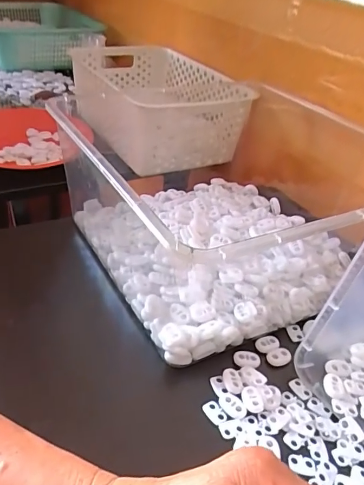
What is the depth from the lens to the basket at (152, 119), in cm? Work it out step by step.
Opposite edges: (77, 95), (258, 95)
Real size across the line of sight ≈ 31.6 cm
Size in pixels = 258 − 77 = 181 px
Focal length ≈ 420 px
Distance = focal length × real size / size in pixels = 420 × 31.6 / 181 = 73.3 cm
